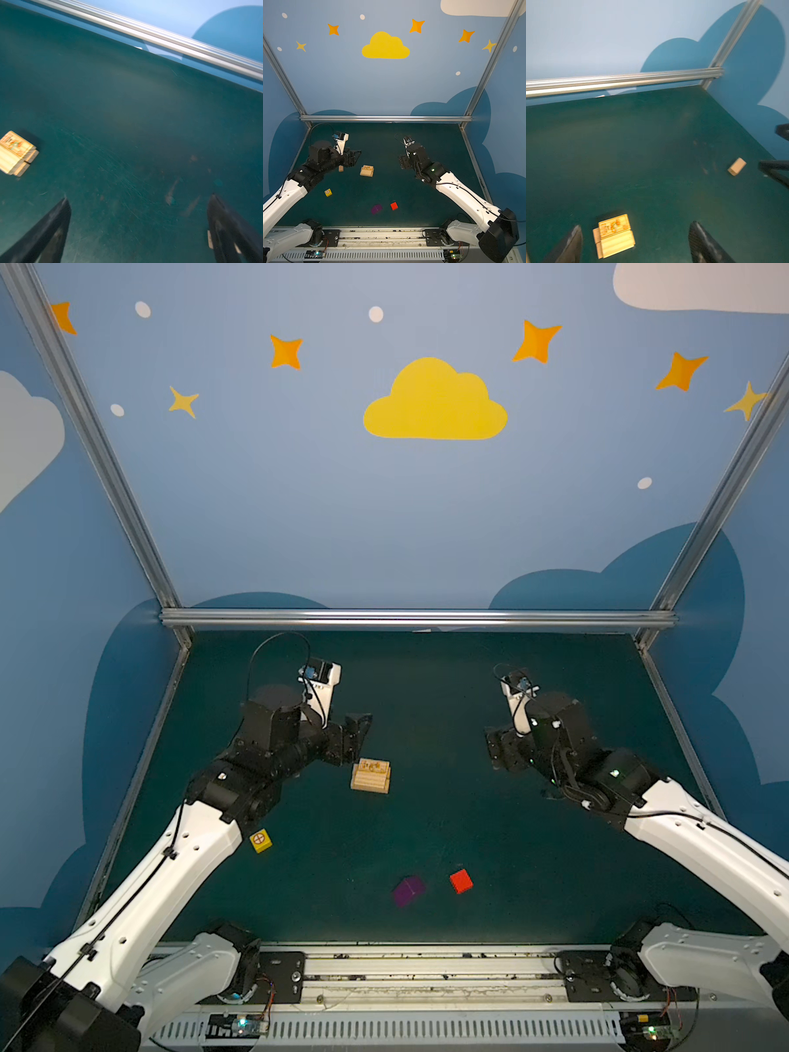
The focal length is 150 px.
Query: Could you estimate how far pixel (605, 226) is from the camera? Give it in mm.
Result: 266 millimetres
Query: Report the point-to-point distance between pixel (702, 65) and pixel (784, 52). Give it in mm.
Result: 269 millimetres
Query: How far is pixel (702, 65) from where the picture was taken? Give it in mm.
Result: 750 millimetres
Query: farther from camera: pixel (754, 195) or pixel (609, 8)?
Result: pixel (754, 195)
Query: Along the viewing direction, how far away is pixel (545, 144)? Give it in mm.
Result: 349 millimetres
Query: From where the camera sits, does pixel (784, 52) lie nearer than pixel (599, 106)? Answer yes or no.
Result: no
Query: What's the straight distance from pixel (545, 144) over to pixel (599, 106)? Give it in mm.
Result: 210 millimetres
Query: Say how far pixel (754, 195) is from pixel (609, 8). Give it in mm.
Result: 655 millimetres
